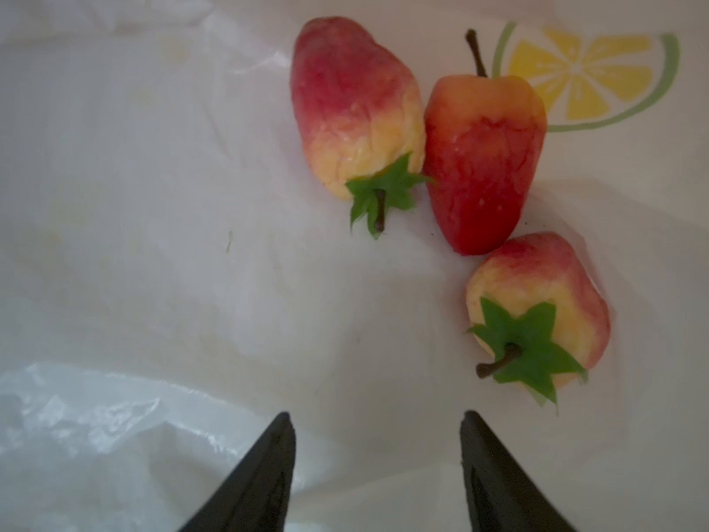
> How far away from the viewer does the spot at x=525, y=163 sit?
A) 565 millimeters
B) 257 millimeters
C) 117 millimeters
C) 117 millimeters
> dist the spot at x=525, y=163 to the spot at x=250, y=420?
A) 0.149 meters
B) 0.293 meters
A) 0.149 meters
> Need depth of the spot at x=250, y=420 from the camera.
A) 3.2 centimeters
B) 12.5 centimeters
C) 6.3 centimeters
B) 12.5 centimeters
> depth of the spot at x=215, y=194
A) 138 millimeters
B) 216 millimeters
A) 138 millimeters
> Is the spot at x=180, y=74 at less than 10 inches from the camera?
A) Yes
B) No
A) Yes
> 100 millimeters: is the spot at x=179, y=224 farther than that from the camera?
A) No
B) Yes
B) Yes
